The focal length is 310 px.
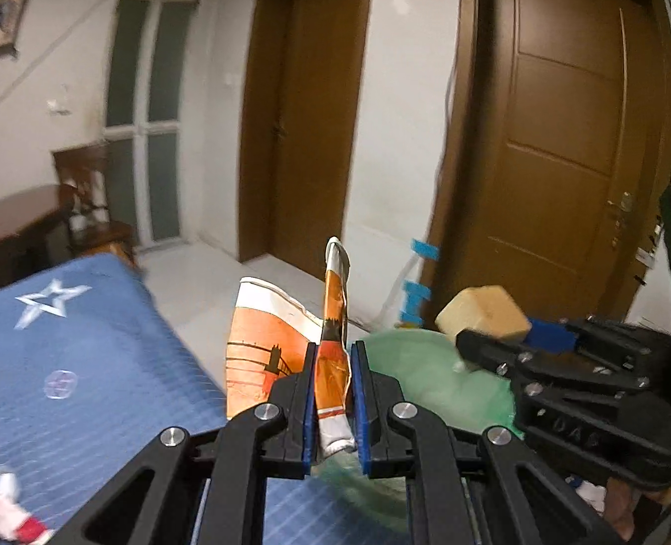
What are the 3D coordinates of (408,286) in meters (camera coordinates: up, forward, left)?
(-0.062, 1.393, -0.337)

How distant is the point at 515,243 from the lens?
3.961 ft

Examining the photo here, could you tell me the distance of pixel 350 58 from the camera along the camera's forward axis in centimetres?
144.5

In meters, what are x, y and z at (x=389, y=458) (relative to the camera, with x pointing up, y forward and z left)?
(-0.042, 0.060, -0.012)

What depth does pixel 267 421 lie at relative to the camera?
0.226ft

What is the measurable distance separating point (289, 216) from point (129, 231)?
3.610 feet

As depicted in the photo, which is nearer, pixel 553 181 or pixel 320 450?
pixel 320 450

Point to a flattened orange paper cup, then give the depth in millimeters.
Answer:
(275,343), 116 millimeters

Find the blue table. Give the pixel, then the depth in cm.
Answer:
[100,348], 28.1 cm

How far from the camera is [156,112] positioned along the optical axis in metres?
1.79

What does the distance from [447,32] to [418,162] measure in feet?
2.04

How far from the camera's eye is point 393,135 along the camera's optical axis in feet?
4.09

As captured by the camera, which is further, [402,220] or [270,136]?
[270,136]

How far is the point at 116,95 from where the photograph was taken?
4.816 feet

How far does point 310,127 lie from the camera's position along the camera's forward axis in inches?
70.48

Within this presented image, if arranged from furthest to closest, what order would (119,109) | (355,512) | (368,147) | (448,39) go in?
(119,109) → (368,147) → (448,39) → (355,512)

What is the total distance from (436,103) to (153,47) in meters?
2.04

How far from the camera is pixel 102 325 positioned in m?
0.32

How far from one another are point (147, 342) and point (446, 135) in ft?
4.02
